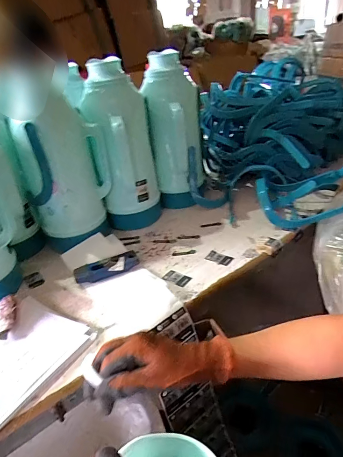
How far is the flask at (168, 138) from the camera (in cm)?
81.4
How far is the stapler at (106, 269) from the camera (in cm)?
63.7
